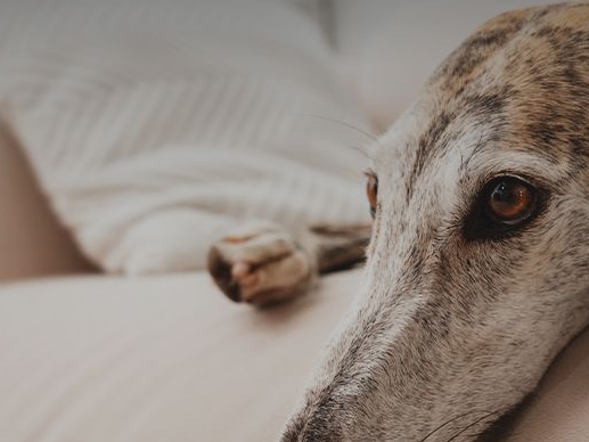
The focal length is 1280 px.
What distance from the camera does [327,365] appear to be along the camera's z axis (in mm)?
643

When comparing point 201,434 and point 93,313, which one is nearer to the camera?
point 201,434

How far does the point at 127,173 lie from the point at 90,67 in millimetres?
151

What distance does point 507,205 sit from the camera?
67cm

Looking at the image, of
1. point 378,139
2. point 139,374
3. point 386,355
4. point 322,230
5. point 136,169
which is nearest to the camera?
point 386,355

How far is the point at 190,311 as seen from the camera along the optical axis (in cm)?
95

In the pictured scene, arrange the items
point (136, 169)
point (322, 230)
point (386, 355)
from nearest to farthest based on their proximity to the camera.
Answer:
1. point (386, 355)
2. point (322, 230)
3. point (136, 169)

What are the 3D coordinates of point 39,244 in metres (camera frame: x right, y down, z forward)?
(-0.31, 0.03, 1.50)

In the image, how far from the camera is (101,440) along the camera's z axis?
2.77ft

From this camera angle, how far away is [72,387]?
0.92m

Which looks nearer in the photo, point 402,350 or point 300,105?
point 402,350

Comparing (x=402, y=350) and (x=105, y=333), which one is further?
(x=105, y=333)

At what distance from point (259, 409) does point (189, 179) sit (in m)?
0.57

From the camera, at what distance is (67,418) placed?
89 centimetres

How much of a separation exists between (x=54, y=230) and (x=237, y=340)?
72cm

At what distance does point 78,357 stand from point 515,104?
42 cm

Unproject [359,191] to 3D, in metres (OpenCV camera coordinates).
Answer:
(0.06, -0.03, 1.27)

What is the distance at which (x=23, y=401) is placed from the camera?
0.95 m

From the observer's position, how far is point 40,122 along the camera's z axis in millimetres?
1385

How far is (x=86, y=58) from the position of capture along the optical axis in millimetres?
1409

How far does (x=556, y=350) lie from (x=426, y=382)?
3.8 inches

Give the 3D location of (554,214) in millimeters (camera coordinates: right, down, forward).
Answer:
(129, -3, 674)

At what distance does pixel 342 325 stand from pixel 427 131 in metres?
0.12
